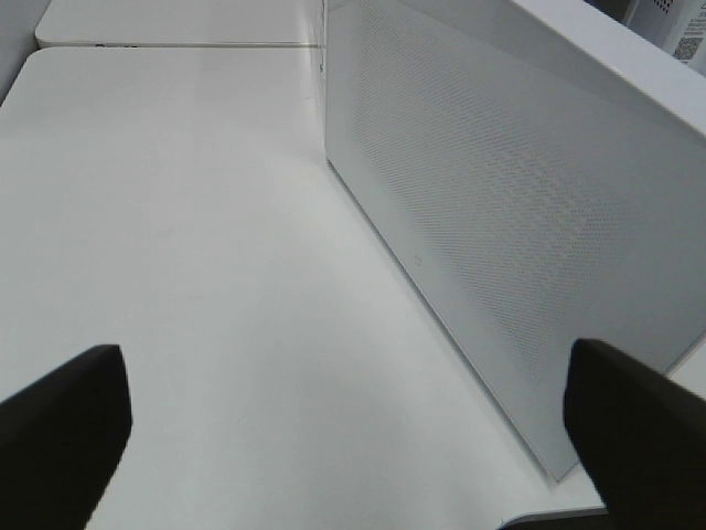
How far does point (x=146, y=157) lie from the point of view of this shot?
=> Looks like 58.4 centimeters.
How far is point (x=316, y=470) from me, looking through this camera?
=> About 36.8 centimeters from the camera.
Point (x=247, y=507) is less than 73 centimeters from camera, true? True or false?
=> true
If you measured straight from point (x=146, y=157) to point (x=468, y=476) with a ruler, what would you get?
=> roughly 44.3 centimeters
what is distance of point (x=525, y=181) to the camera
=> Its depth is about 29.9 centimeters.
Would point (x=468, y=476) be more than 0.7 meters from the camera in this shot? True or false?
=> false
